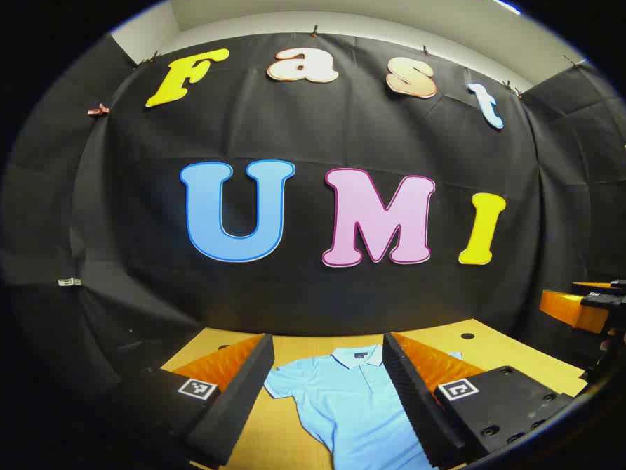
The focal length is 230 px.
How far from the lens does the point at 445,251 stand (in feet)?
2.13

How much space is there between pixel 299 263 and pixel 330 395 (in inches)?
16.13

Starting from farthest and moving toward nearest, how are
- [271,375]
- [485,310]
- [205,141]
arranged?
[485,310] → [205,141] → [271,375]

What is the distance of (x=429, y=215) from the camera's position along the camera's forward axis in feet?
2.09

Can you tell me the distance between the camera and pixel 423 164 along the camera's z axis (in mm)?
622

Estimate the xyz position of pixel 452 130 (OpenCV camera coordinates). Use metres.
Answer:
(0.484, -0.430, 0.615)

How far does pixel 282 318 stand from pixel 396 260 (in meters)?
0.42

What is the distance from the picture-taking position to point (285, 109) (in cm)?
59.2

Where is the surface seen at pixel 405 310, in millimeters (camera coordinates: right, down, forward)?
(307, 289, 681)

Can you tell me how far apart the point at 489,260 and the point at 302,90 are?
0.94m

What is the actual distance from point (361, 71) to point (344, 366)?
1.08 metres

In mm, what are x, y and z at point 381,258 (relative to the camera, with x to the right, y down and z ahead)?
(199, 77, 642)

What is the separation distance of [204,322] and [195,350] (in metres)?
0.16

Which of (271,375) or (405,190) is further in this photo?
(405,190)

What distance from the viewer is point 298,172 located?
1.992 feet

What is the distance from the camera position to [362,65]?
59.5 centimetres

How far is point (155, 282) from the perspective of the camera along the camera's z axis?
24.02 inches

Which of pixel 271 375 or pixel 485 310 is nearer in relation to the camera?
pixel 271 375

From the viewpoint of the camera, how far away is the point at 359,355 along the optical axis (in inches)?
22.54

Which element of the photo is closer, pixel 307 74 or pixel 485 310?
pixel 307 74

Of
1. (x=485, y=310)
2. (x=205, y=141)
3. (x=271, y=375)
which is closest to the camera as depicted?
(x=271, y=375)

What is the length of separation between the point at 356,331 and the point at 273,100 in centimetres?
90.0

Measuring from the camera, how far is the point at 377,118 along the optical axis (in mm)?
609
